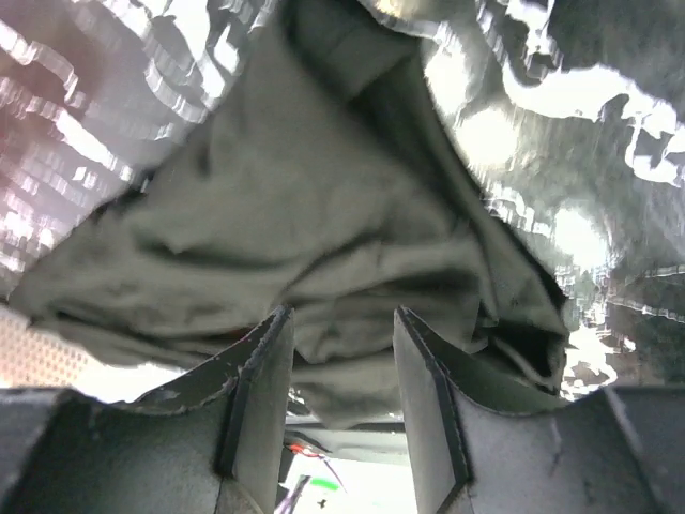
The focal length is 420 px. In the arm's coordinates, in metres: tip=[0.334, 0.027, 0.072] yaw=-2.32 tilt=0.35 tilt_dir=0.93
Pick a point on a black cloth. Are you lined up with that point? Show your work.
Black cloth: pixel (322, 197)
Where the gripper would land: (386, 207)
Gap right in the image ≈ -0.029 m
Gap up in the image ≈ -0.001 m
Image right, in the arm's axes = (cos(yaw), sin(yaw)) = (cos(-2.32), sin(-2.32)) = (-0.681, -0.732)
Image up, in the arm's axes = (-sin(yaw), cos(yaw)) = (0.732, -0.681)
Move = gap right × image right + gap up × image up = -0.029 × (-0.681, -0.732) + (-0.001) × (0.732, -0.681) = (0.019, 0.022) m
Goal = tip + move = (0.334, 0.027) + (0.019, 0.022) = (0.353, 0.049) m
Length of the move = √(0.019² + 0.022²) = 0.029 m
Lined up (within 0.02 m)? 0.029 ≥ 0.02, so no
